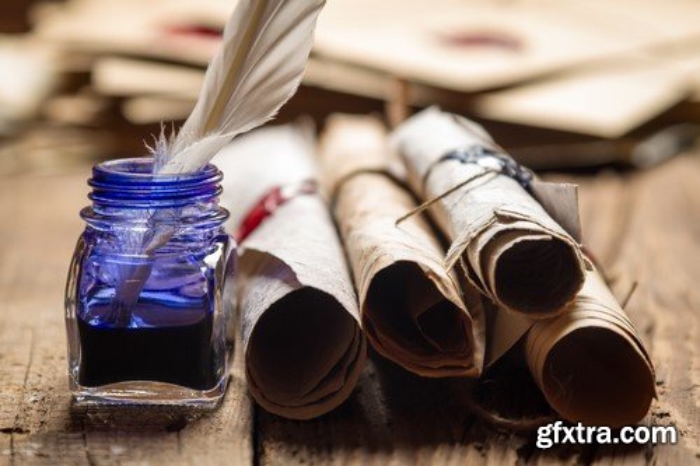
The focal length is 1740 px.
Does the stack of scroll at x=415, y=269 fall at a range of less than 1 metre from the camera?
yep
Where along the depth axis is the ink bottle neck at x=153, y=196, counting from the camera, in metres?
The ink bottle neck at x=153, y=196 sits 0.46 metres from the camera.
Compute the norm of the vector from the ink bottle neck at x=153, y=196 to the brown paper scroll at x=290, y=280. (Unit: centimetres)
The direct distance between the ink bottle neck at x=153, y=196 and the brown paper scroll at x=290, y=280 works out to 5 centimetres.
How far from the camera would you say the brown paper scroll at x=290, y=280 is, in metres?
From the lens, the brown paper scroll at x=290, y=280 is about 0.48 metres away.
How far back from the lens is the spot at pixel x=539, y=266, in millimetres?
The depth of the spot at pixel x=539, y=266 is 466 millimetres.
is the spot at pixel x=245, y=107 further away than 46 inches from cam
nope
